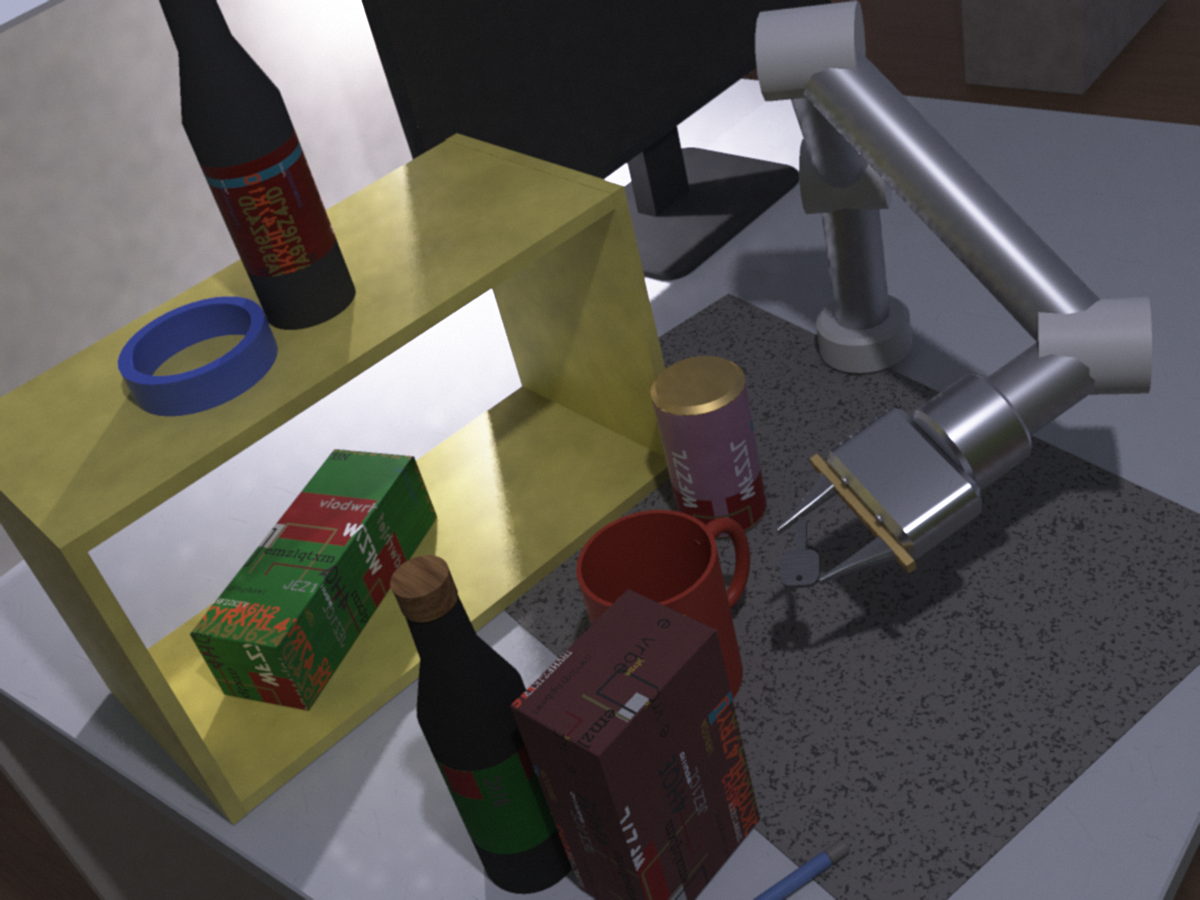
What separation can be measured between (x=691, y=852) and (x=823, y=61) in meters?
0.487

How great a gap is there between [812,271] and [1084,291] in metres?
0.446

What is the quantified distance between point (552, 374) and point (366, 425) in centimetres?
19.2

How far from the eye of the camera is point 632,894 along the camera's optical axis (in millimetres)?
725

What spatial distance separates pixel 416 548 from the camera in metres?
1.028

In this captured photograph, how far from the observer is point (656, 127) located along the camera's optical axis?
4.278 feet

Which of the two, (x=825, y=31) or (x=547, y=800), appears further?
(x=825, y=31)

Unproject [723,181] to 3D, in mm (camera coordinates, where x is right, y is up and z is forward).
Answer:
(127, 276, 1387)

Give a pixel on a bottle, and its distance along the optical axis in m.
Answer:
(478, 733), 0.700 m

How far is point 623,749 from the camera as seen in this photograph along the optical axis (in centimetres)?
65.7

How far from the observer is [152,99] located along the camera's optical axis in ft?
3.735

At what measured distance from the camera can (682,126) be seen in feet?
5.022

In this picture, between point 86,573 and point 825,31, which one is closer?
point 86,573

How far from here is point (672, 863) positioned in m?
0.725

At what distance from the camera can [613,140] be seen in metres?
1.264

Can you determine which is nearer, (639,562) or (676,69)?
(639,562)

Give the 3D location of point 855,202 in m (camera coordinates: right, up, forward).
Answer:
(0.191, 0.185, 1.009)

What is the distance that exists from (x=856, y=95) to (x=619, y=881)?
0.494m
